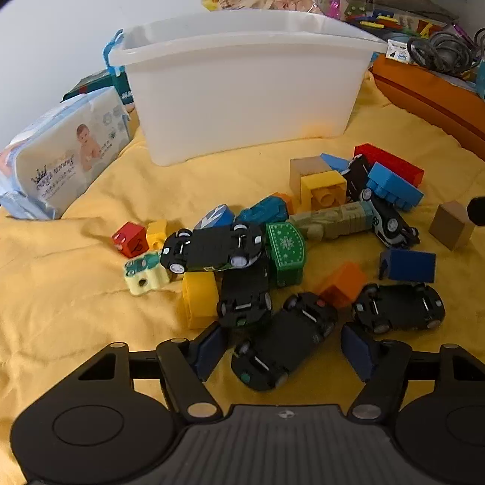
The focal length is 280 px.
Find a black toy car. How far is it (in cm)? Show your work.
Pixel: (284, 351)
Edge pixels: (267, 322), (304, 361)
Apparent size = √((304 - 267)² + (361 - 322)²) = 54 px
Real size ≈ 2.9 cm
Distance = focal length × real size / apparent size = 280 × 2.9 / 54 = 15.0 cm
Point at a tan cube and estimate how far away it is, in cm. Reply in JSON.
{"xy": [452, 226], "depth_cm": 19.6}
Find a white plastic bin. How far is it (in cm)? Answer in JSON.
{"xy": [239, 82], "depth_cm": 21.5}
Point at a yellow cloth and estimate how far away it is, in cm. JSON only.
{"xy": [79, 299], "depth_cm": 16.0}
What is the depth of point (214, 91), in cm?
21.5
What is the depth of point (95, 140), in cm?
23.3
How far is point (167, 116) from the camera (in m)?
0.219
